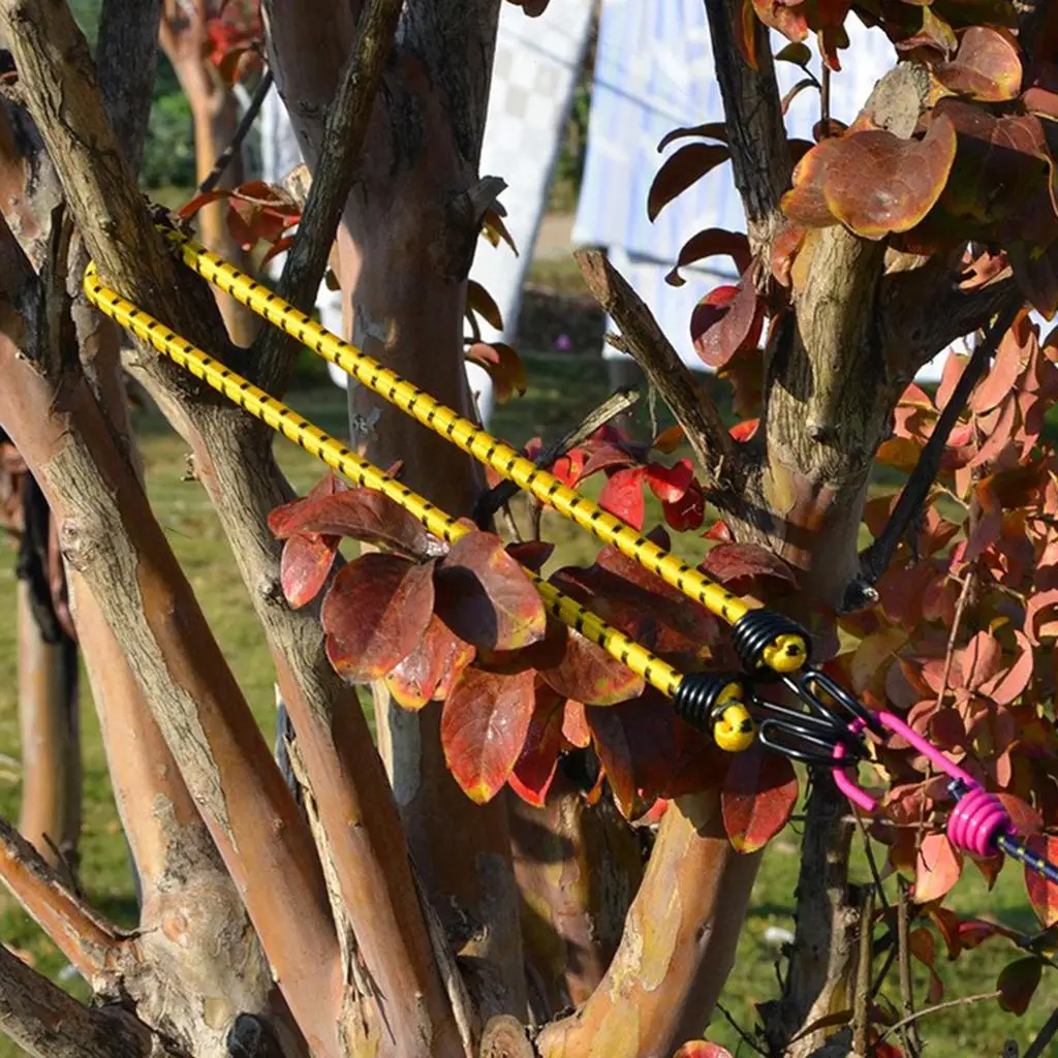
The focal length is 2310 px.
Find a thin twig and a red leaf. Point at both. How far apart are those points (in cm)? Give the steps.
Thin twig: at (933, 452), depth ≈ 96.8 cm
Red leaf: at (356, 521), depth ≈ 81.3 cm
Gap across the image ≈ 23.2 cm
Depth gap = 96.8 − 81.3 = 15.5 cm
Total distance = √(gap across the image² + depth gap²) = √(23.2² + 15.5²) = 27.9 cm
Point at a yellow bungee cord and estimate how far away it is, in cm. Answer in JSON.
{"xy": [677, 686], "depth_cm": 78.4}
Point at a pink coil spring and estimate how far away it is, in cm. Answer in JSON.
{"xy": [977, 822], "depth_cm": 76.7}
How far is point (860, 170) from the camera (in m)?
0.766
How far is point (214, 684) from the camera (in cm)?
98.7
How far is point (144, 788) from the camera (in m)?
1.138
